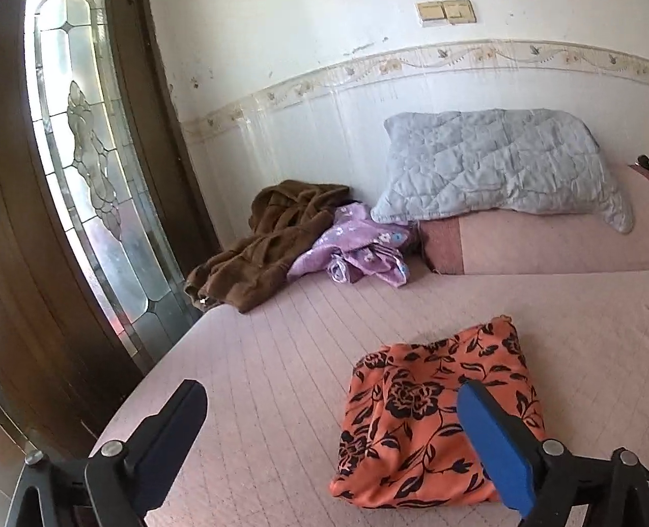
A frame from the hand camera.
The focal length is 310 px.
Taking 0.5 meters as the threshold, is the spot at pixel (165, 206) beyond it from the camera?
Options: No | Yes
Yes
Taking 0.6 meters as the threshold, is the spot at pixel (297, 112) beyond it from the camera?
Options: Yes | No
Yes
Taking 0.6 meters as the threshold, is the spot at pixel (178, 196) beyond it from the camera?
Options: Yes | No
Yes
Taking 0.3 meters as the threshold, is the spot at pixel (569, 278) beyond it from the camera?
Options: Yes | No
Yes
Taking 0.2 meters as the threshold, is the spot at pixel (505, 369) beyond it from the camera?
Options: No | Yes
Yes
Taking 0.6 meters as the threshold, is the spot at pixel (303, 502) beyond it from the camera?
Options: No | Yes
No
